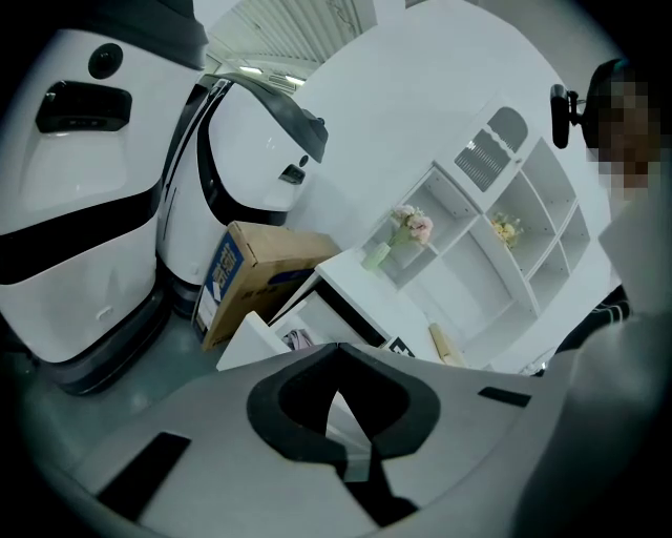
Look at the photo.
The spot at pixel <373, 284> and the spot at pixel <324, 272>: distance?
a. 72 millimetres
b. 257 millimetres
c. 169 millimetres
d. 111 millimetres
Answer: b
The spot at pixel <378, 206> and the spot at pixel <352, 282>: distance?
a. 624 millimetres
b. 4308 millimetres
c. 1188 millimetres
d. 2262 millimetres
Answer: a
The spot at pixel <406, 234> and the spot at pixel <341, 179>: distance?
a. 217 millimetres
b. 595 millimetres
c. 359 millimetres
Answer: b
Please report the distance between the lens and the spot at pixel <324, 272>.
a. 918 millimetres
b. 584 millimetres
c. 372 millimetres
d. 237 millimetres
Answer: c
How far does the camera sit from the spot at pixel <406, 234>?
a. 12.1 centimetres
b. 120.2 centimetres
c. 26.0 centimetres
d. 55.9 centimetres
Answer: d
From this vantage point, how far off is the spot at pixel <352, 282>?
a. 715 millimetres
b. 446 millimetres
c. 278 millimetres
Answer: b
